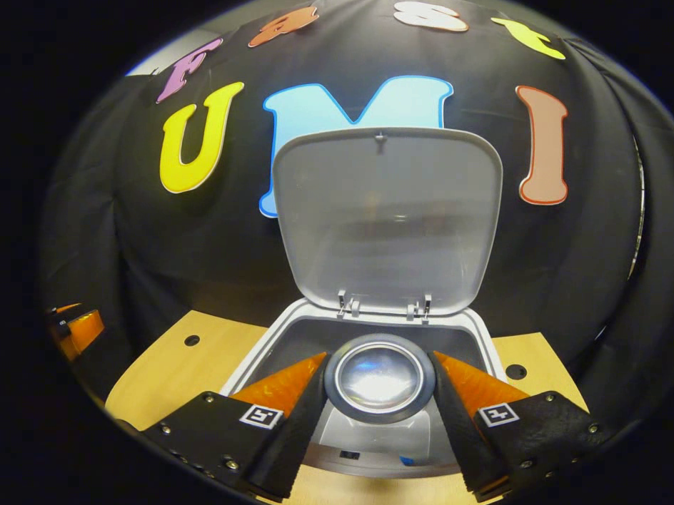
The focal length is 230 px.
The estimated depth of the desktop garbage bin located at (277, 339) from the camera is 20.1 cm.
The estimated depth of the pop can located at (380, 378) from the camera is 10.5 cm.
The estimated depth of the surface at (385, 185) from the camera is 16.5 cm.
